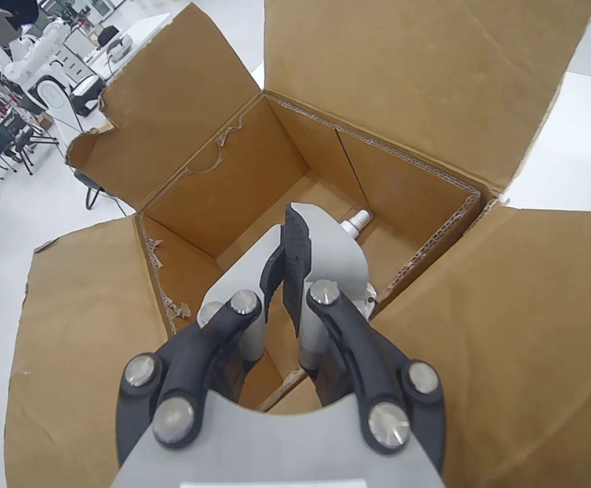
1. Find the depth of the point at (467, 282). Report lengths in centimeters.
13.6 cm
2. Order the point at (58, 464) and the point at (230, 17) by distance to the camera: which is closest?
the point at (58, 464)
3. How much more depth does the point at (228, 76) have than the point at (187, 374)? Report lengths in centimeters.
26.4 cm
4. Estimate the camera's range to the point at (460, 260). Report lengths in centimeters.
14.8 cm
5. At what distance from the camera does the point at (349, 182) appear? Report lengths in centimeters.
35.1 cm
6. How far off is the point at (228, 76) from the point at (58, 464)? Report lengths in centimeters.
38.3 cm
